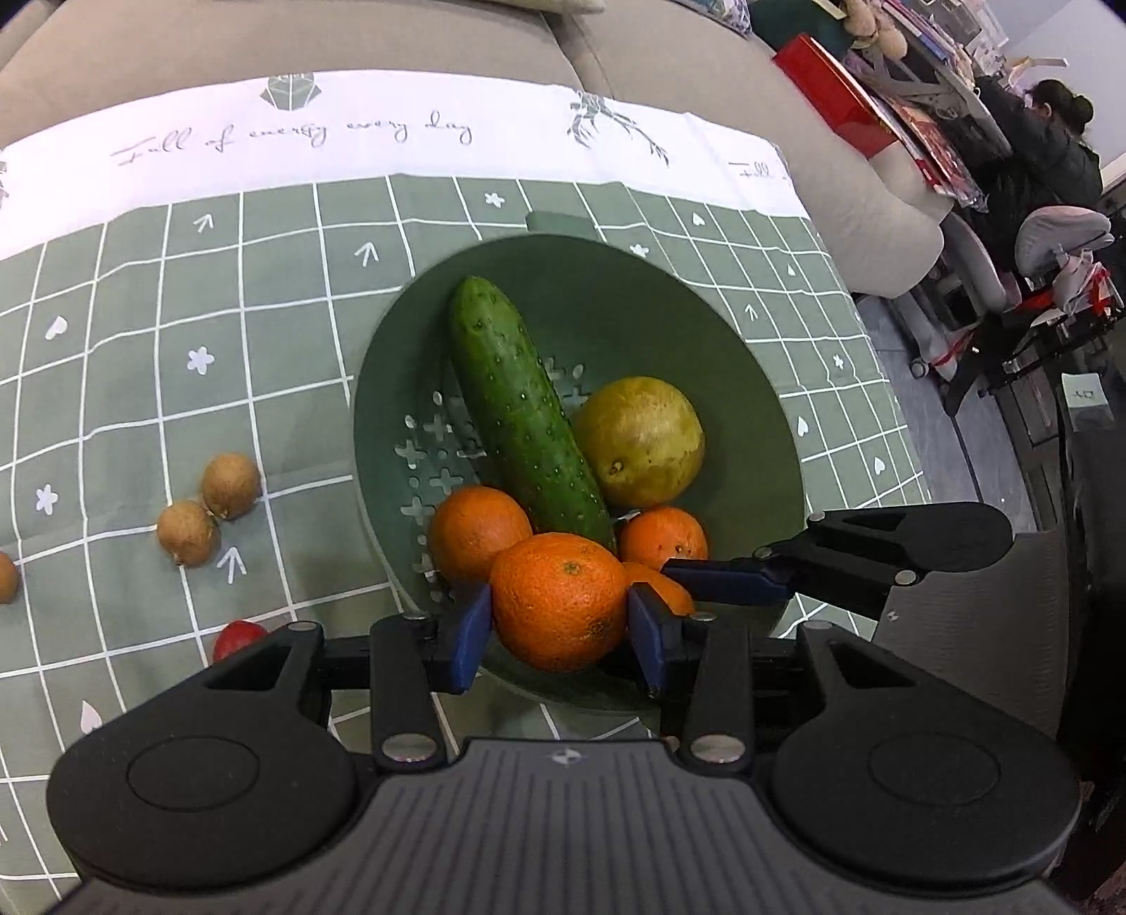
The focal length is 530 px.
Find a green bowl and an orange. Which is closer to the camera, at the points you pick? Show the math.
Green bowl: pixel (716, 378), depth ≈ 25.2 cm
Orange: pixel (559, 599), depth ≈ 13.9 cm
Depths: 13.9 < 25.2
Closer to the camera: orange
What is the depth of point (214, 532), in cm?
18.0
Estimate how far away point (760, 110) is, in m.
0.58
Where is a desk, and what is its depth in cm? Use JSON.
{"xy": [140, 317], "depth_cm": 19.5}
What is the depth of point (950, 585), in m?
0.12
